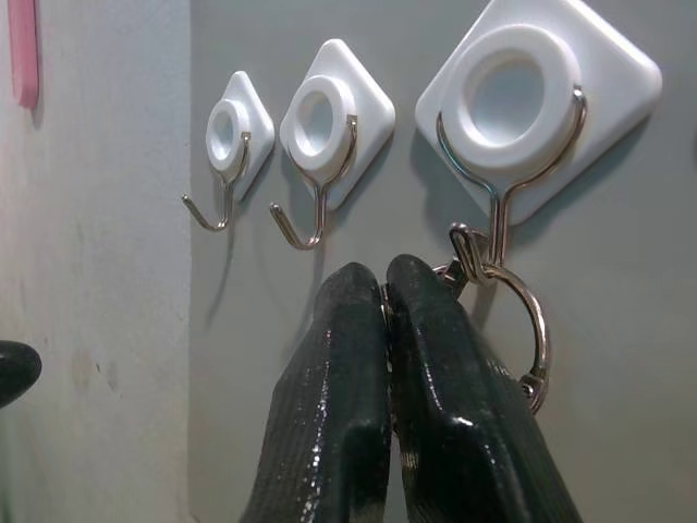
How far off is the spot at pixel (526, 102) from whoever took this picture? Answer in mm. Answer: 90
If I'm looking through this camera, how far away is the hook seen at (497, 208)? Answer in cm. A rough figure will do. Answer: 10
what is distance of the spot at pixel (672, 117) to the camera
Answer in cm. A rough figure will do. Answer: 8
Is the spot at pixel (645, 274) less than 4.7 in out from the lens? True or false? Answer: true
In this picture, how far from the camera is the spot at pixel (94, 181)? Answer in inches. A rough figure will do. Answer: 15
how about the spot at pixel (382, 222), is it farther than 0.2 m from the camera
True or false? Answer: false
